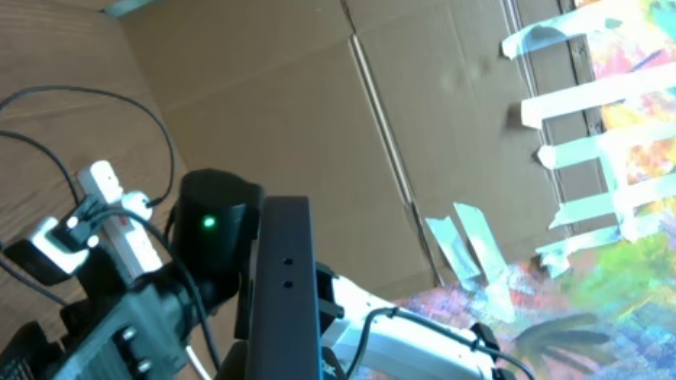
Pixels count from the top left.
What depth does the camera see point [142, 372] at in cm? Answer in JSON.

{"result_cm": 26.1}

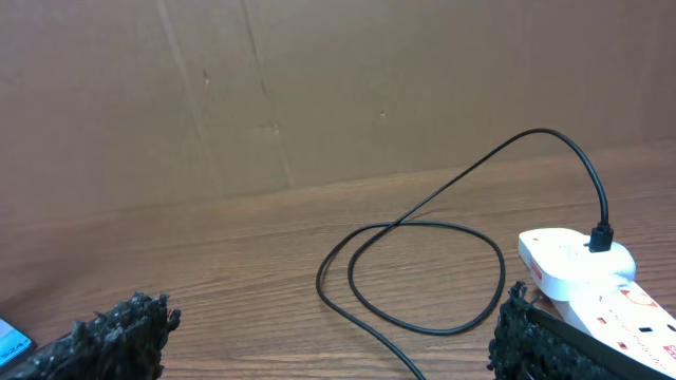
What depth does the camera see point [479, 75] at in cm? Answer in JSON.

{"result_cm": 54.7}

